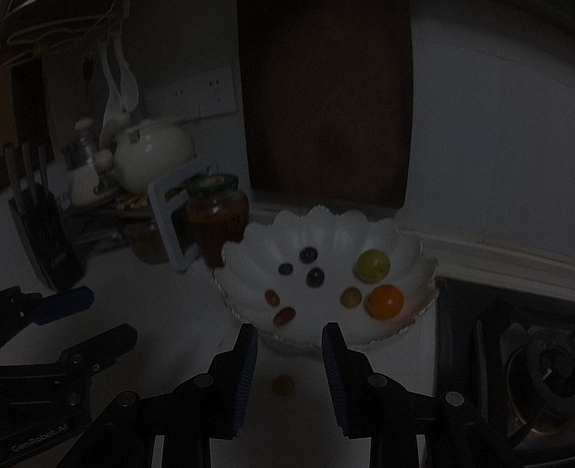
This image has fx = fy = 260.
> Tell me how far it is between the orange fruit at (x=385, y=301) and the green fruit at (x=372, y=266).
Best guess: 0.067 metres.
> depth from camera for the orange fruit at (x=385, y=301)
0.289 metres.
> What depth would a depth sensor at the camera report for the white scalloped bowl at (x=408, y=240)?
About 0.363 metres from the camera.
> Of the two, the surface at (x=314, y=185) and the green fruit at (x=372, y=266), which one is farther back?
It would be the surface at (x=314, y=185).
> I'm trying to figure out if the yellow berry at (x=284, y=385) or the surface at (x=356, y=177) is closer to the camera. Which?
Pretty sure it's the yellow berry at (x=284, y=385).
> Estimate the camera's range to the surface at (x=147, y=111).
0.514 metres or so.
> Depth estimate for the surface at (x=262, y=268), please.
Somewhere near 0.399 metres.
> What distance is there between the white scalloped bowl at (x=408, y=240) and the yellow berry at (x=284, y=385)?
Around 0.266 metres, point to point.
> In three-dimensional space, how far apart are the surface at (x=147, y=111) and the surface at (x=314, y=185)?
Close to 0.438 metres.
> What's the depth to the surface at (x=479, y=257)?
Roughly 0.369 metres.
